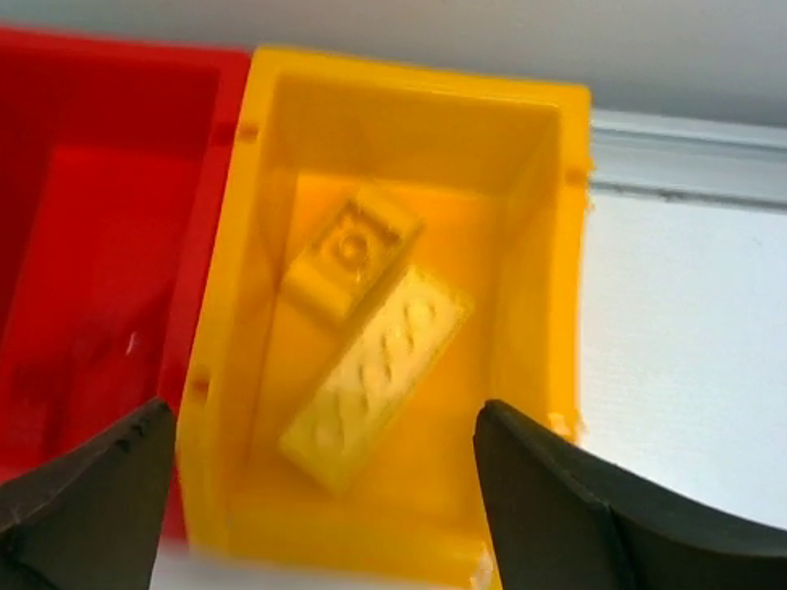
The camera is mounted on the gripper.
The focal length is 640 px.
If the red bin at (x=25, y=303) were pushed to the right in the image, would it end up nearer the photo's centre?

yes

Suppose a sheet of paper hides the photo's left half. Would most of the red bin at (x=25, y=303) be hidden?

yes

